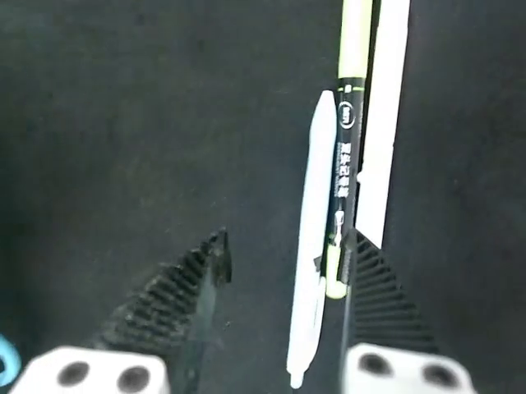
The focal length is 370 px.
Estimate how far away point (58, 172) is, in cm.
16.8
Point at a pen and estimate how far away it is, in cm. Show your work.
Location: (309, 285)
Opposite edges: (298, 238), (323, 240)
Size in pixels = √((323 − 298)² + (240 − 238)²) = 25 px
Physical size ≈ 1.1 cm
Depth = focal length × physical size ÷ size in pixels = 370 × 1.1 ÷ 25 = 16.3 cm
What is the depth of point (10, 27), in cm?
15.7
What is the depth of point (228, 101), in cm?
16.4
